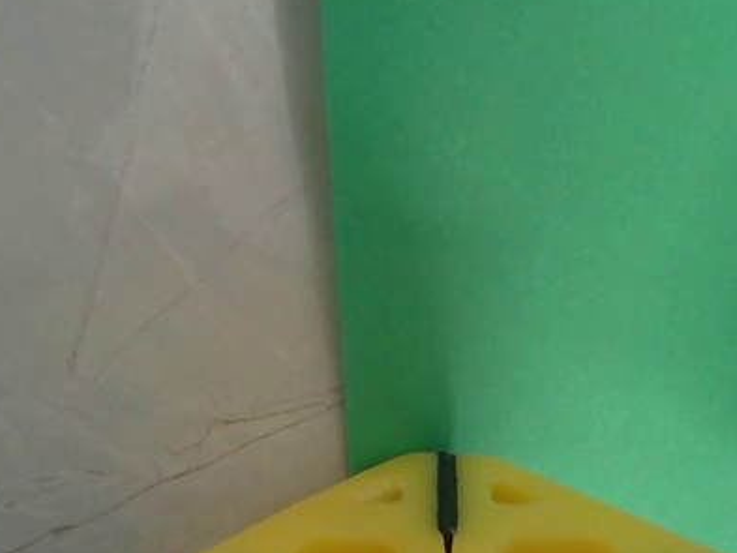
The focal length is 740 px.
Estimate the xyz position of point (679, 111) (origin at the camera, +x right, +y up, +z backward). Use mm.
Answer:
(43, 23, -97)

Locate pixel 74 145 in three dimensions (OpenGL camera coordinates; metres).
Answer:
(-0.026, 0.012, -0.066)

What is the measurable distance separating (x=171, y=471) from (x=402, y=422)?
0.027 meters

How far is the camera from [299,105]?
0.242ft

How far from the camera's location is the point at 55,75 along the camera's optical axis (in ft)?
0.209

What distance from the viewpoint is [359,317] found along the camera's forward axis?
3.30 inches

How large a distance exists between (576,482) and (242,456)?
0.172ft

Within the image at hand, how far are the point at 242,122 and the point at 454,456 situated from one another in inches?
1.83

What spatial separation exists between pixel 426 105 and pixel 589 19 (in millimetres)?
25

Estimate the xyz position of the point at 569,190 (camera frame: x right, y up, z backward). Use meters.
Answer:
(0.026, 0.011, -0.093)

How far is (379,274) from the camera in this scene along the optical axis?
84 millimetres

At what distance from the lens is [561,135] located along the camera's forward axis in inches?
3.52

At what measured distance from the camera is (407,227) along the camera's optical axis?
83 millimetres

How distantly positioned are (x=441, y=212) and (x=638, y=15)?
3.7 centimetres

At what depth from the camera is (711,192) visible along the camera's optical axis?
0.345 ft

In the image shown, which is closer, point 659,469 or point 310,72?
point 310,72

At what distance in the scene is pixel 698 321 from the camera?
112 mm

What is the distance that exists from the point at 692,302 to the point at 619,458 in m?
0.027

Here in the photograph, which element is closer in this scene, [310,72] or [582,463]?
[310,72]

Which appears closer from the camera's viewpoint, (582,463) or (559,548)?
(559,548)

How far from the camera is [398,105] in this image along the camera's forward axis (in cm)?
7.8
